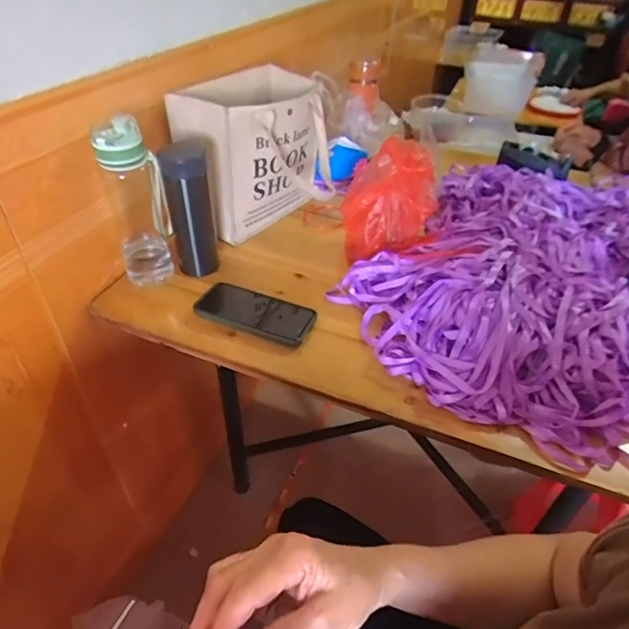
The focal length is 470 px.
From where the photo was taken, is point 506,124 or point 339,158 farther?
point 506,124

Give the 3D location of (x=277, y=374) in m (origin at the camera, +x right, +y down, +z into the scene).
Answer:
(-0.047, 0.076, 0.595)

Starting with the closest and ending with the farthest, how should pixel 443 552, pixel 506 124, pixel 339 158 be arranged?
pixel 443 552 → pixel 339 158 → pixel 506 124

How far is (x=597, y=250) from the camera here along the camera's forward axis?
0.69m

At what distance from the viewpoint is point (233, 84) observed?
2.860 feet

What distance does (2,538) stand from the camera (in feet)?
2.19

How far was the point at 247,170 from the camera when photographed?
29.80 inches

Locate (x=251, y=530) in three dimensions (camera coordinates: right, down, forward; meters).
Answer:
(-0.169, 0.579, 1.256)

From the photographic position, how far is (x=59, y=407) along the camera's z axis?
0.71 meters

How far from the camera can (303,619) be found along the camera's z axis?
30.5cm

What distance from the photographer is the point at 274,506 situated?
4.234ft

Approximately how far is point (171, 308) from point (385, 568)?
1.494 ft

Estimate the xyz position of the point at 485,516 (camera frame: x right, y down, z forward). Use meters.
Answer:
(0.405, 0.476, 1.107)

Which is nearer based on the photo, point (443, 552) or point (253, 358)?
point (443, 552)

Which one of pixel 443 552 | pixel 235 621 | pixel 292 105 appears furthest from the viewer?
pixel 292 105

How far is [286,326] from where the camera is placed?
98.3cm

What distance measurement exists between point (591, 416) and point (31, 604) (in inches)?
39.18

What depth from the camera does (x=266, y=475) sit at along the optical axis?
129.2 centimetres

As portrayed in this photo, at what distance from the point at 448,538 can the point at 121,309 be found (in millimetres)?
1101

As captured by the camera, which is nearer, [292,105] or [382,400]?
[382,400]

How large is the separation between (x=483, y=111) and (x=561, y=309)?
6.533 feet

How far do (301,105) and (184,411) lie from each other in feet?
2.55

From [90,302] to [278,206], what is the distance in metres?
0.37
